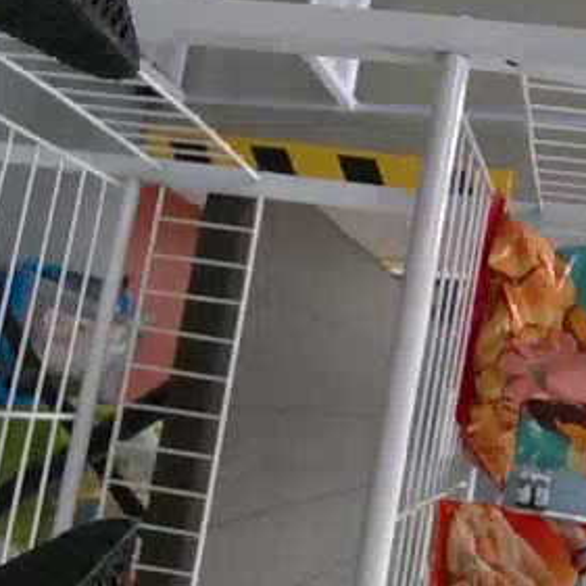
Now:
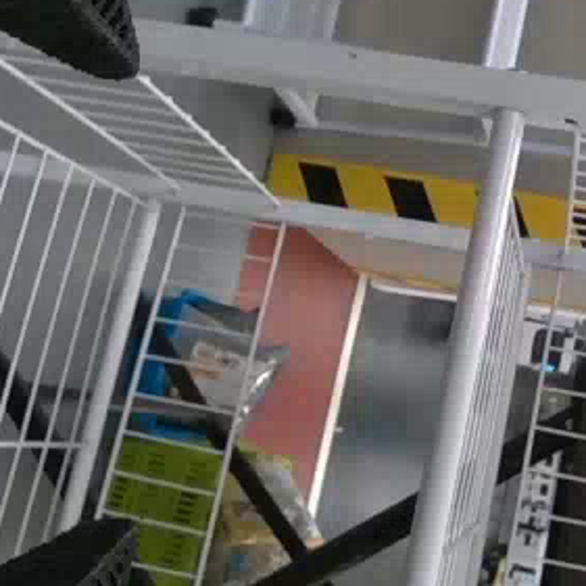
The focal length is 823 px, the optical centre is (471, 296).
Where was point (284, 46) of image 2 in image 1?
[235, 7]
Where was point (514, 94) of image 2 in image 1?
[458, 38]
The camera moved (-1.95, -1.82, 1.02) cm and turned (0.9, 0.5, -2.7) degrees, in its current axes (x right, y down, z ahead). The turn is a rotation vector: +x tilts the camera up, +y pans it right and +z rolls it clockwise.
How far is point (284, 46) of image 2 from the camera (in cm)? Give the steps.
Same point in image 1: (235, 7)
Lens distortion: small
With the camera's turn undone = (235, 7) rotated by (-0.9, -0.5, 2.7) degrees = (242, 10)
Shift in x = 242 − 284 = -42 px
Pixels from centre = 242 − 471 = -229 px
Depth = (focal length × move right − pixels from centre × move ahead) ÷ shift = (823 × (-1.95) − (-229) × 1.02) ÷ (-42) = (-1604.85 − (-233.58)) ÷ (-42) = -1371.27 ÷ (-42) = 32.6 cm
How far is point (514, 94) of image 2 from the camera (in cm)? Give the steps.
Same point in image 1: (458, 38)
Lens distortion: small
With the camera's turn undone = (458, 38) rotated by (-0.9, -0.5, 2.7) degrees = (463, 52)
Shift in x = 463 − 514 = -51 px
Pixels from centre = 463 − 471 = -8 px
Depth = (focal length × move right − pixels from centre × move ahead) ÷ shift = (823 × (-1.95) − (-8) × 1.02) ÷ (-51) = (-1604.85 − (-8.16)) ÷ (-51) = -1596.69 ÷ (-51) = 31.3 cm
